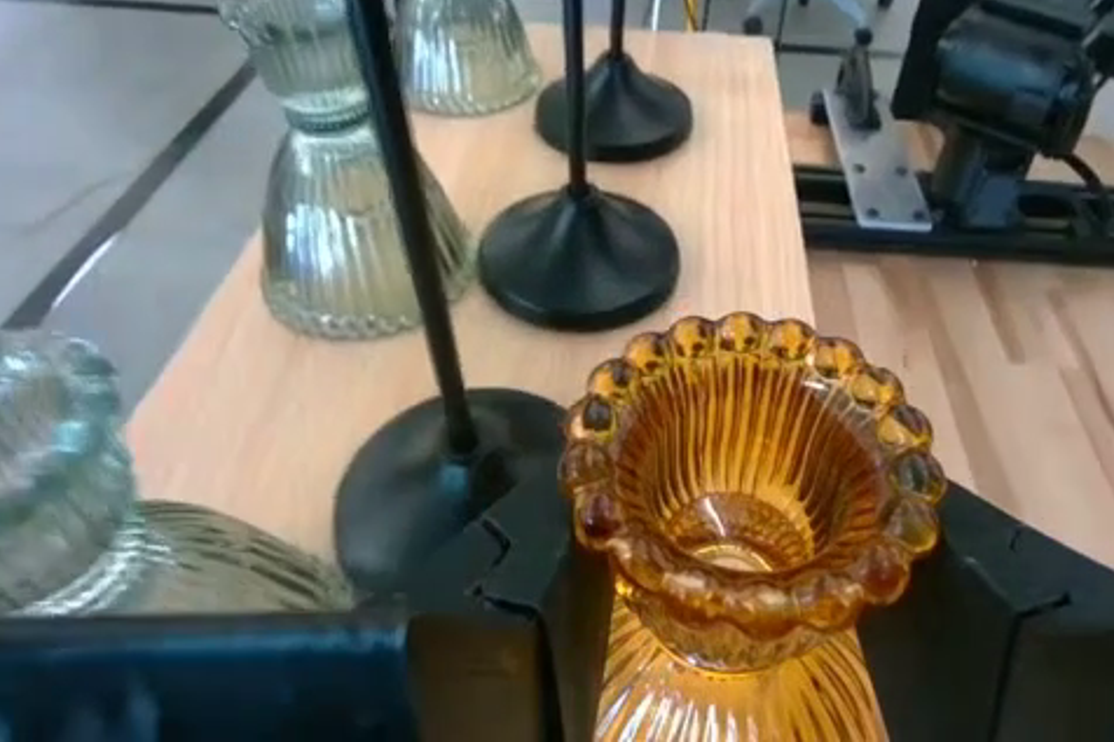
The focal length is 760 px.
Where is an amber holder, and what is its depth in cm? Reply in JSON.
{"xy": [750, 485], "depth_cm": 10.0}
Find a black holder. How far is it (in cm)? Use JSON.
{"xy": [429, 473], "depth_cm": 17.5}
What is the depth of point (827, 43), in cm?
255.1
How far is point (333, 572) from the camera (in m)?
0.18
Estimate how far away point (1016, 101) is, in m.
0.43
